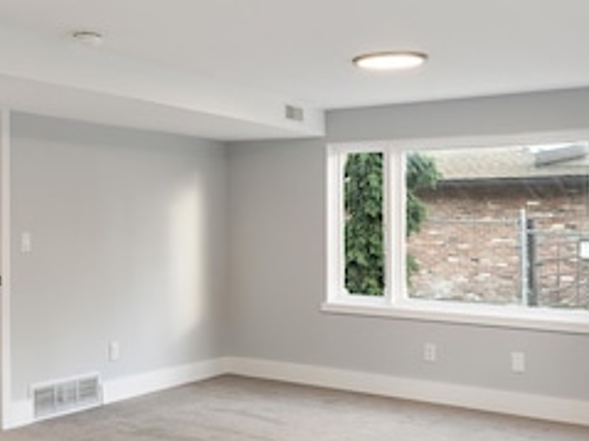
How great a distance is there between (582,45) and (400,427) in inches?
99.7

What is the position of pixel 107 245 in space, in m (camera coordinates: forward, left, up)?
(5.88, 1.38, -0.18)

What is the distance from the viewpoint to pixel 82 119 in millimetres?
5495

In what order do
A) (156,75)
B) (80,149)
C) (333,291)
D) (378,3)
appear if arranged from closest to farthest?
(378,3), (156,75), (80,149), (333,291)

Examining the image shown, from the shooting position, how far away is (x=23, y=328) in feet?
17.0

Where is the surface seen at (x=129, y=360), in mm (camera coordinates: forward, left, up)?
(6075, 1256, -1064)

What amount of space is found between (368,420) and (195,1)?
10.8 feet

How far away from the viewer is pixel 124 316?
6.03 metres

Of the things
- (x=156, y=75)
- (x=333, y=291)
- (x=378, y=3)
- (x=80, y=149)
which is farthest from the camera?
(x=333, y=291)

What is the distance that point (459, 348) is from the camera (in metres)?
6.23

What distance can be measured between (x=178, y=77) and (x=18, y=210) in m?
1.41

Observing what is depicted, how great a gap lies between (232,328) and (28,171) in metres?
2.63

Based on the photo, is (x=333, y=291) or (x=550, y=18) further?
(x=333, y=291)

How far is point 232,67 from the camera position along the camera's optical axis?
4.83 meters

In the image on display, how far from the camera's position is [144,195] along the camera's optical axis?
6223 mm

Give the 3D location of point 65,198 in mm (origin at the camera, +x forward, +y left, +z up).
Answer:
(5532, 1600, 157)

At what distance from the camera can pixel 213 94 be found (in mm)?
5239

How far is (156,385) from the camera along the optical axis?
248 inches

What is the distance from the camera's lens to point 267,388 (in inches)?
258

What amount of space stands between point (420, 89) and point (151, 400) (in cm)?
289

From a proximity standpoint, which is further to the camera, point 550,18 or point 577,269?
point 577,269

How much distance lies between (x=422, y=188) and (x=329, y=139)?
2.67ft
